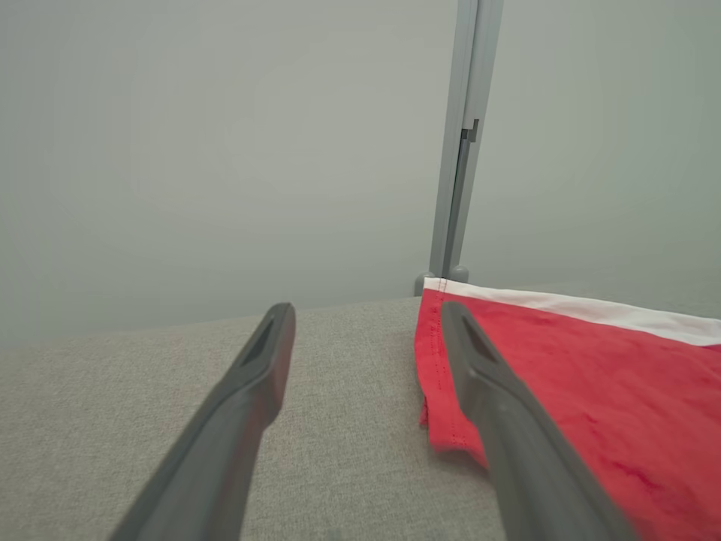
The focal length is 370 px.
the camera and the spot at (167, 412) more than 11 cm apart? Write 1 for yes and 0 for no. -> 1
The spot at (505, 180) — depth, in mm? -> 645 mm
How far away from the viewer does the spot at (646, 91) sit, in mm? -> 612 mm
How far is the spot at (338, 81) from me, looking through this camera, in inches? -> 20.3 in
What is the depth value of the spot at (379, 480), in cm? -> 18.9 cm
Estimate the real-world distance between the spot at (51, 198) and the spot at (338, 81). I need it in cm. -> 42.1 cm
